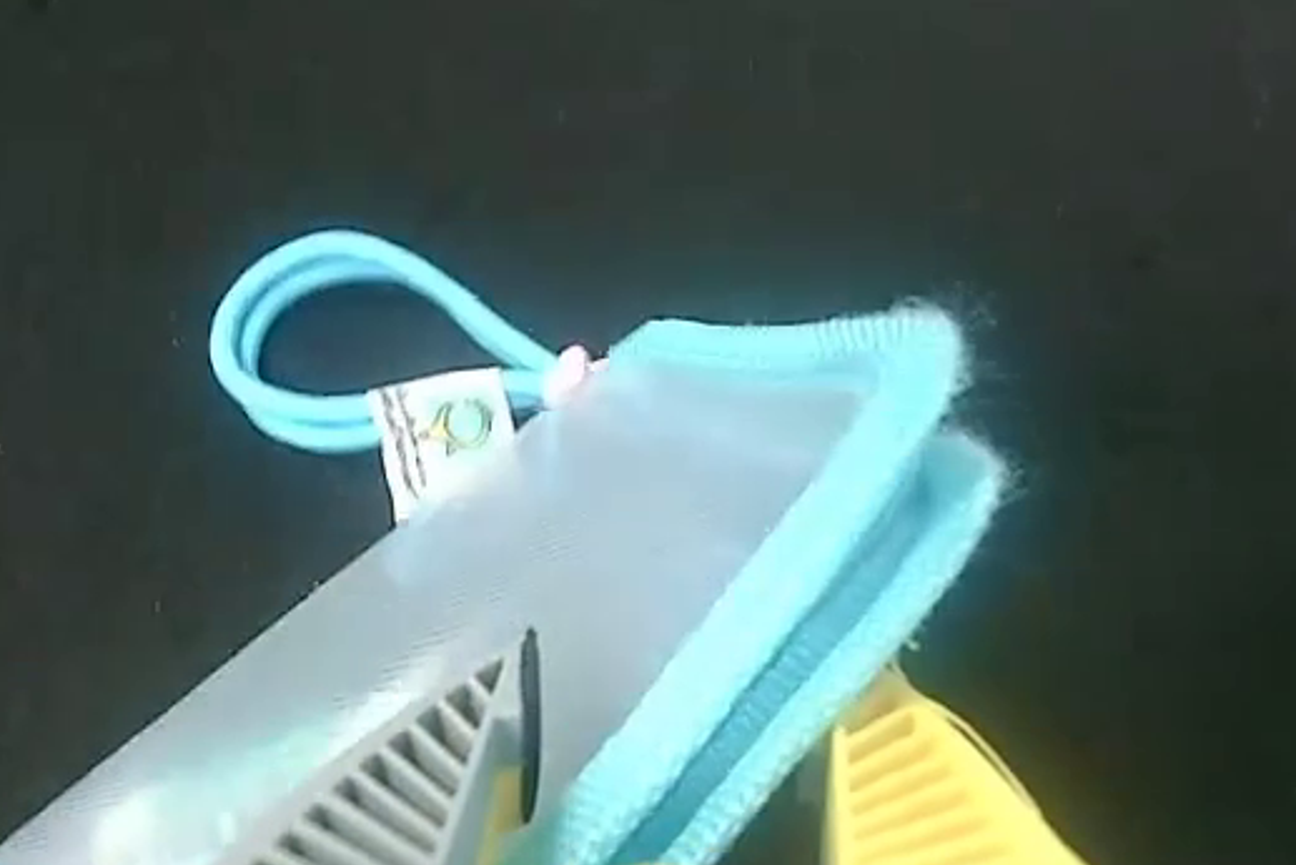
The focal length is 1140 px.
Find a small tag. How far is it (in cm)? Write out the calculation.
Location: (444, 432)
Endpoints: (381, 456), (511, 427)
Span in pixels = sqrt((511 - 381)^2 + (456 - 427)^2) = 133 px
Actual span ≈ 3.2 cm
Distance from the camera = focal length * actual span / span in pixels = 1140 * 3.2 / 133 = 27.4 cm
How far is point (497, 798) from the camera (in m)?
0.108
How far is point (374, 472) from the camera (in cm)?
27.1
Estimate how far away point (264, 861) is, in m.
0.092
